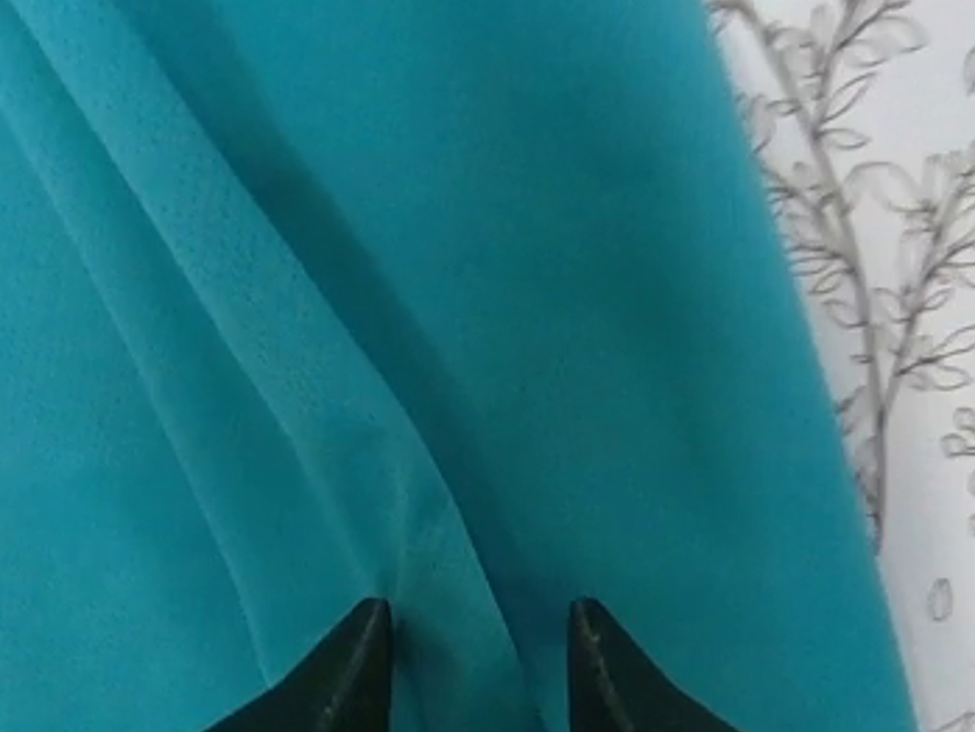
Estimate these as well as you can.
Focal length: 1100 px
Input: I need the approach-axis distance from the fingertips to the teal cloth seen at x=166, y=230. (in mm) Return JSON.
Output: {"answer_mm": 32}
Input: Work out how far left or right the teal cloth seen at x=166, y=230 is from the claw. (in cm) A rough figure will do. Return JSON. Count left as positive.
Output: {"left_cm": 4}
